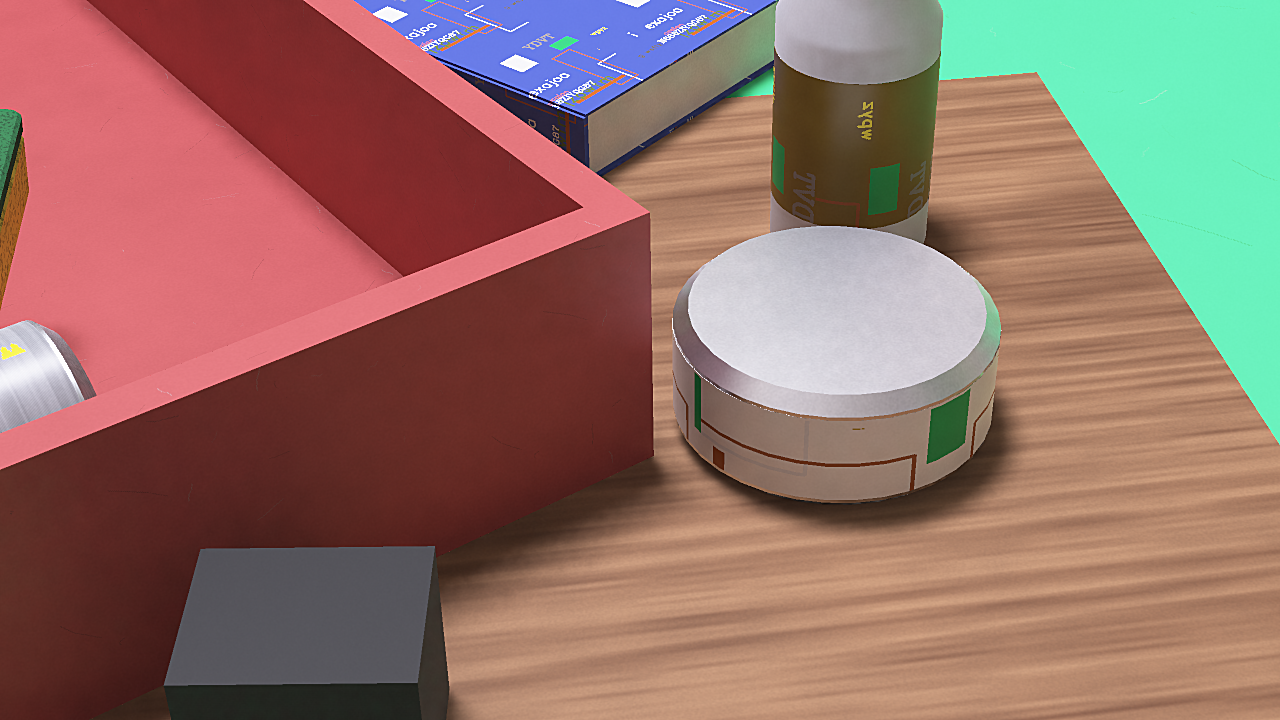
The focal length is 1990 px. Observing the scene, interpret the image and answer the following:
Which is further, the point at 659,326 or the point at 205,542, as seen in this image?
the point at 659,326

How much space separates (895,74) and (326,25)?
0.162 meters

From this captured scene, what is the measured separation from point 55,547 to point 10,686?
3.5 centimetres

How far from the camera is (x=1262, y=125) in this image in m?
0.658

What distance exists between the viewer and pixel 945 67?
69.4 cm

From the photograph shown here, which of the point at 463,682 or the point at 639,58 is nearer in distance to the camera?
the point at 463,682

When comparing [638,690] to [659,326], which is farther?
[659,326]

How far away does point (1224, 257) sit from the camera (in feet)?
1.949

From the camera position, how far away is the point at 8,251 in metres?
0.512

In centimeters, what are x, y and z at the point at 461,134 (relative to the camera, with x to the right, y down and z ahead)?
(-4.7, -5.9, 52.0)

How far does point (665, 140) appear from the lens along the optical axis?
655mm

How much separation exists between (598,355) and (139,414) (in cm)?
12.1

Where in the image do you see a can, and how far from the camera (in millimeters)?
[834, 364], 493 millimeters

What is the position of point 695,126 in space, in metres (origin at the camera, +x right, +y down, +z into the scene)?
(0.019, -0.078, 0.662)

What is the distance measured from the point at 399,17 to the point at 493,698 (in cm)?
29.9

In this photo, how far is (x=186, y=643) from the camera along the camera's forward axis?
405 millimetres

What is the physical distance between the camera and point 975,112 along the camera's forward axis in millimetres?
667

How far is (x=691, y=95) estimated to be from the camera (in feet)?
2.180
